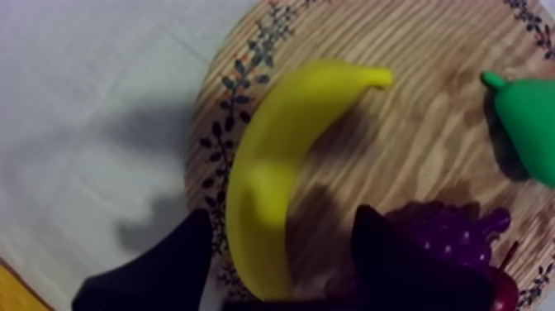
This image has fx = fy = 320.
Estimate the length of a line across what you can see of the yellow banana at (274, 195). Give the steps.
Physical size: about 13.0 cm
Endpoints: (237, 274), (339, 61)
Apparent size = sqrt((339 - 237)^2 + (274 - 61)^2) = 236 px
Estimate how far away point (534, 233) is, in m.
0.19
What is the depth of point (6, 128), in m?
0.20
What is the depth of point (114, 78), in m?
0.19
